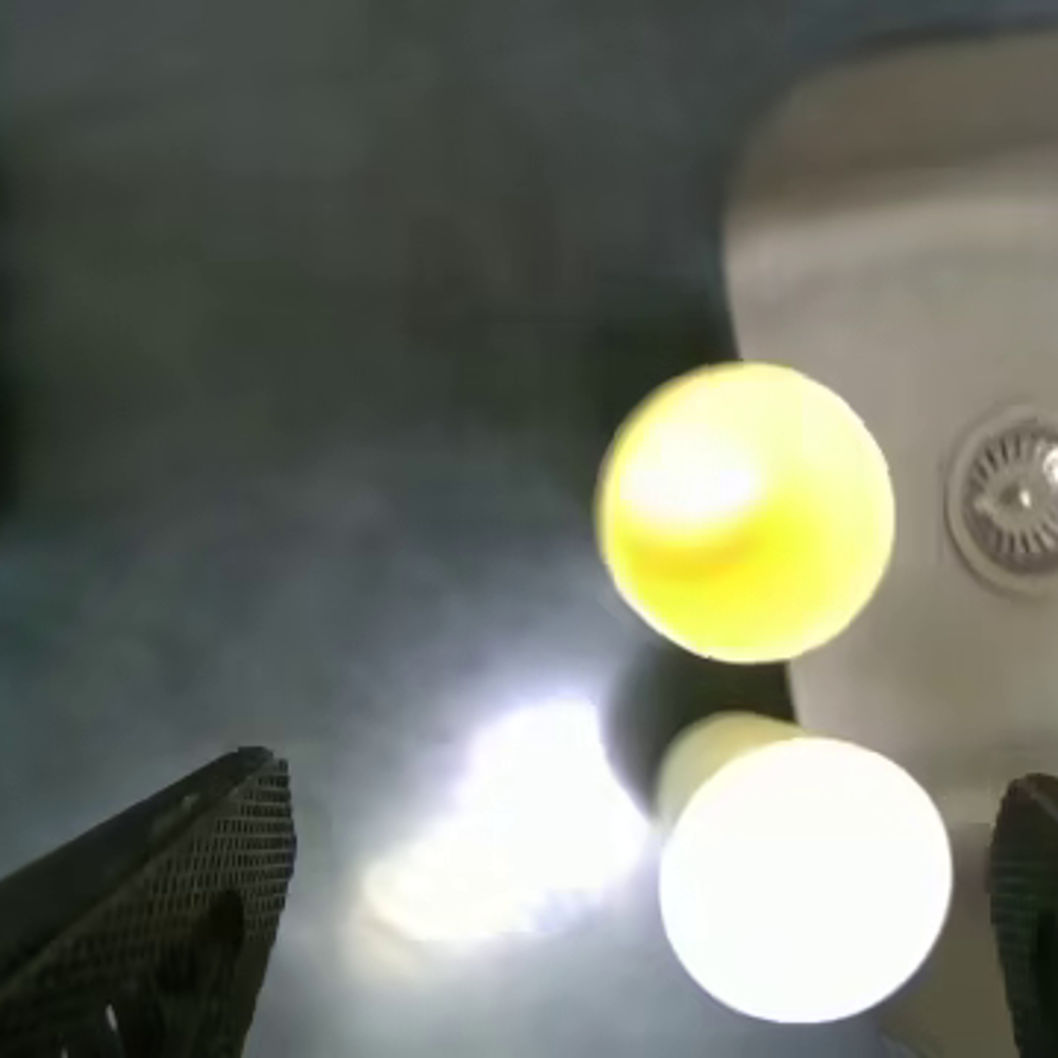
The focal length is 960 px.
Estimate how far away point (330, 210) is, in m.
0.320
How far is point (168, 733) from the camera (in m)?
0.311
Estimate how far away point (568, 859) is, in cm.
32.7
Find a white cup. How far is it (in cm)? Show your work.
Location: (806, 877)
Endpoints: (659, 866), (950, 866)
Span in the image = 950 - 659 = 291 px
True span ≈ 7.4 cm
Depth = focal length × true span / span in the image = 960 × 7.4 / 291 = 24.4 cm
